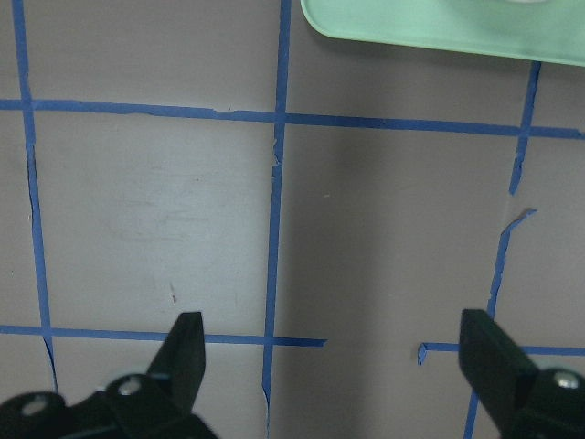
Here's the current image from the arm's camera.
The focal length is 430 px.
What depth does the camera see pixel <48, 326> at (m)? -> I'd estimate 0.46 meters.
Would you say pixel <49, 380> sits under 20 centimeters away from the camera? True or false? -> false
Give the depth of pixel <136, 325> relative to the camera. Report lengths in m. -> The camera is 0.46 meters from pixel <136, 325>.
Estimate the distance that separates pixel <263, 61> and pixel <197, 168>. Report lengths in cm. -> Somewhere around 12 centimeters.
